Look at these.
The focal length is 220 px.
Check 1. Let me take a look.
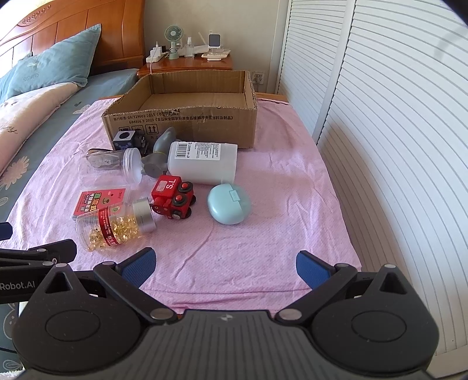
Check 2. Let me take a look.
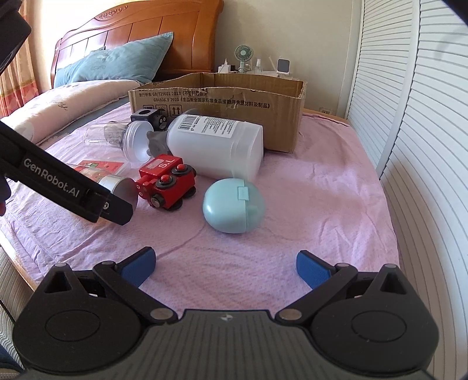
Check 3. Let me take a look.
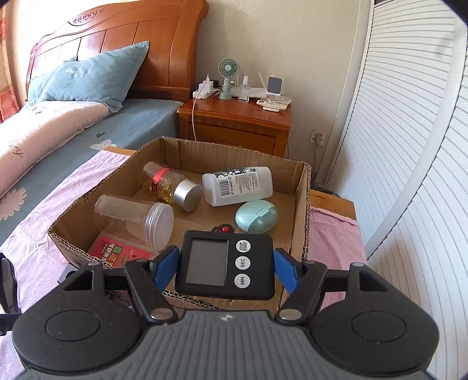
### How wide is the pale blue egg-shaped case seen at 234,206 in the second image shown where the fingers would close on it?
The real-world width of the pale blue egg-shaped case seen at 234,206 in the second image shown is close to 5.0 cm.

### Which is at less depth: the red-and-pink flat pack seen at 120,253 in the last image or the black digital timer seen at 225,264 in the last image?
Of the red-and-pink flat pack seen at 120,253 in the last image and the black digital timer seen at 225,264 in the last image, the one in front from the camera's view is the black digital timer.

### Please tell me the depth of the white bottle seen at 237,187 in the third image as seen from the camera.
The distance from the camera to the white bottle seen at 237,187 in the third image is 27.0 cm.

